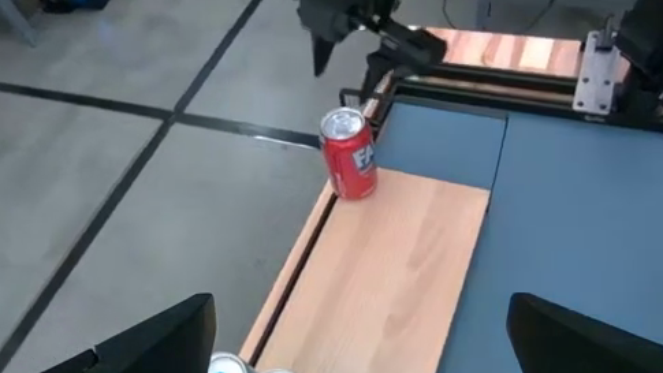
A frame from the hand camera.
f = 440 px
What depth does the camera see the red can at? Reply in plain English.
53.3 centimetres or so.
Gripper pointing at the red can with under 4 centimetres of offset from its axis? Return a boolean.
True
